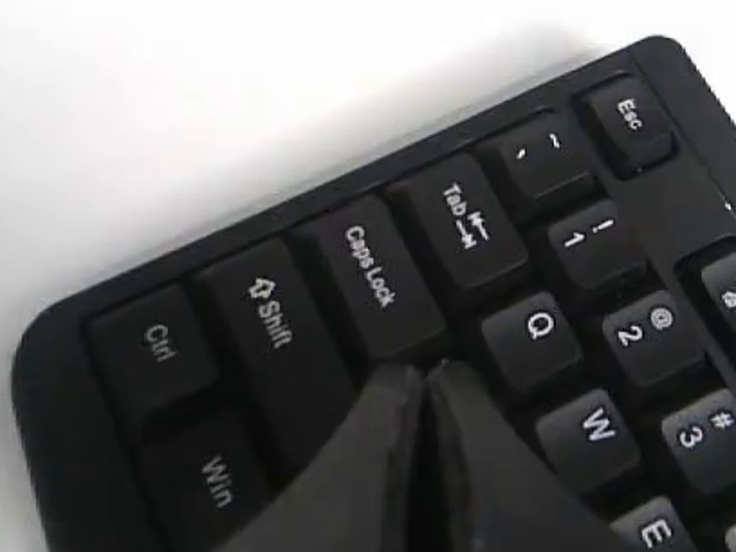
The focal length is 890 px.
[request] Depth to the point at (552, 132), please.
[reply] 16.3 cm.
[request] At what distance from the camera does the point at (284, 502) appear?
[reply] 8.1 cm.
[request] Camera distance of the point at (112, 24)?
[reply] 18.9 cm.
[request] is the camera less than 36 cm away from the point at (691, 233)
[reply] Yep.
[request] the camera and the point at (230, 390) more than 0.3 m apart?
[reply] Nope.
